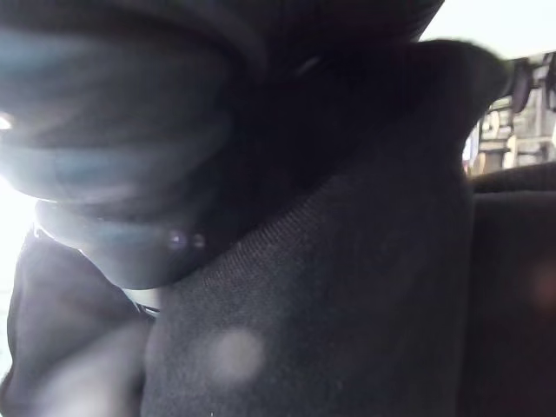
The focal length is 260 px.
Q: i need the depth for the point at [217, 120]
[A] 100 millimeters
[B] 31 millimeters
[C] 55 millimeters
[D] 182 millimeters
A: C
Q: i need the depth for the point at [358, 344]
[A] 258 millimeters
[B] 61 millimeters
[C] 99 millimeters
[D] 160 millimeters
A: B
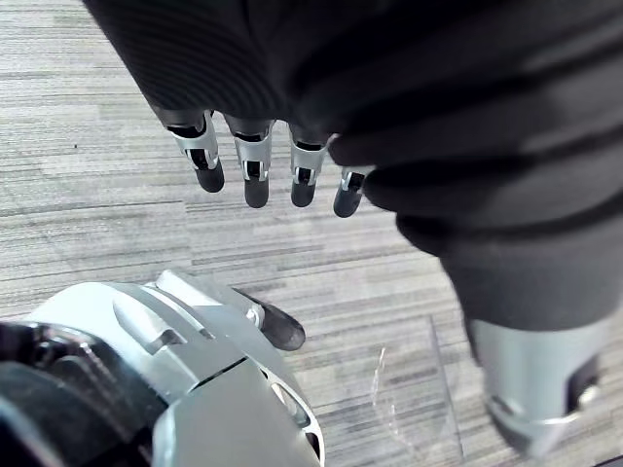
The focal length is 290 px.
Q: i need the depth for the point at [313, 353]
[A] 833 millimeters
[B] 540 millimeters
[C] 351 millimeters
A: B
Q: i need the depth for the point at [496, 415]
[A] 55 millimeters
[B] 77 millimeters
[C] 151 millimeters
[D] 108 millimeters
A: D
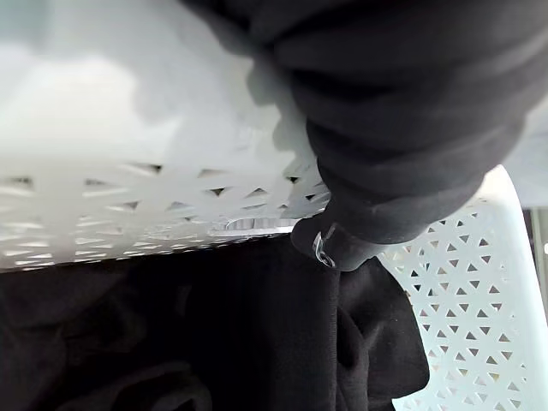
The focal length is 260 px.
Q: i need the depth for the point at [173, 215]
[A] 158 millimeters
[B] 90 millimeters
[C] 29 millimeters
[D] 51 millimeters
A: B
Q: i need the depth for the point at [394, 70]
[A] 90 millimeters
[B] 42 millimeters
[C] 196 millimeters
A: B
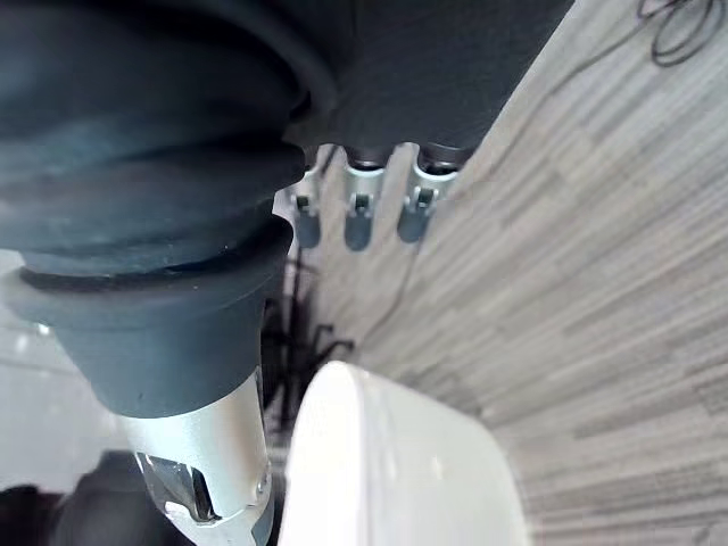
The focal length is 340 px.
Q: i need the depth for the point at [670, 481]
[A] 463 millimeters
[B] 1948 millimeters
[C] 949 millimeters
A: A
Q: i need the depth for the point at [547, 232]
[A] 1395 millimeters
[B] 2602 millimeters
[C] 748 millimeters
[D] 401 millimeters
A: C
